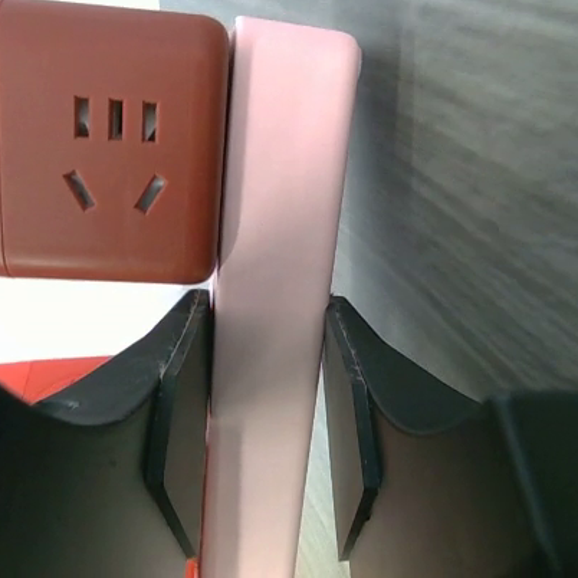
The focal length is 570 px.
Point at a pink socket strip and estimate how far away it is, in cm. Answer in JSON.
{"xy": [295, 74], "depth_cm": 11.0}
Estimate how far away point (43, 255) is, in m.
0.11
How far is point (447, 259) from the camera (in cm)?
12.3
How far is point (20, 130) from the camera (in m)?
0.10
